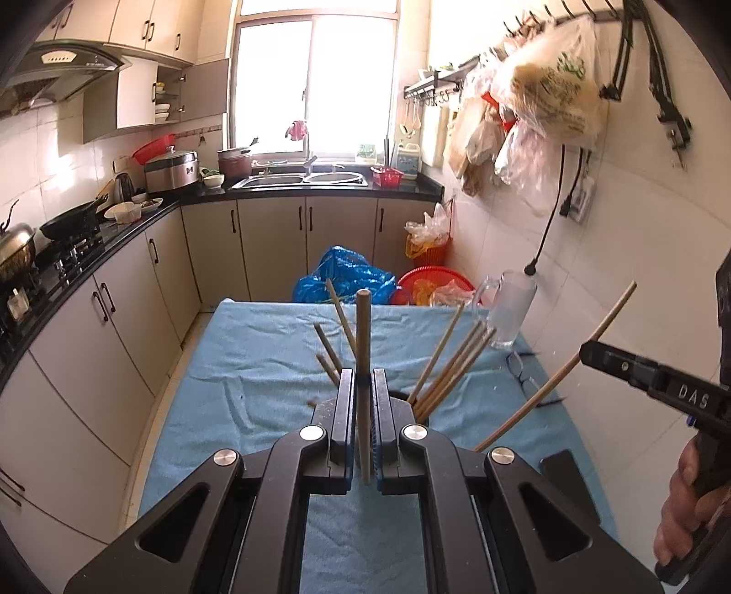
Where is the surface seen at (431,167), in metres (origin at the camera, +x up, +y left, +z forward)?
(0.807, -0.398, 1.477)

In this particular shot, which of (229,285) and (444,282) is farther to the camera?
(229,285)

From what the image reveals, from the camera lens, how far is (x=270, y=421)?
0.374 meters

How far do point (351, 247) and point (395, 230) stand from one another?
256mm

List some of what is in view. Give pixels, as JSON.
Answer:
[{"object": "cup", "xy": [405, 400]}]

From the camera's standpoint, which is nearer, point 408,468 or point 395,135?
point 408,468

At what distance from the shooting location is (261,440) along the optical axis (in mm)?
346

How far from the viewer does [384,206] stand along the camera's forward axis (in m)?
1.380

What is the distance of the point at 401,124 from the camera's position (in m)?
1.505

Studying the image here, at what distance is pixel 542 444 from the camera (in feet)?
1.162

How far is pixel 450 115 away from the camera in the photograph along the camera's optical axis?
110.0cm

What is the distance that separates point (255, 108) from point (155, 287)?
1.352 m

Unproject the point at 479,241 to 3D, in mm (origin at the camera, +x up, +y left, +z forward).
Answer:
(249, -452, 1018)

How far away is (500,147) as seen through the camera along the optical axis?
0.732 metres

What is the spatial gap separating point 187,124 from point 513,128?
6.362ft

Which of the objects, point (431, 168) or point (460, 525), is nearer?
point (460, 525)

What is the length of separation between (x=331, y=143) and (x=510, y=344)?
173.0cm

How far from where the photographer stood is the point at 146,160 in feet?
3.827
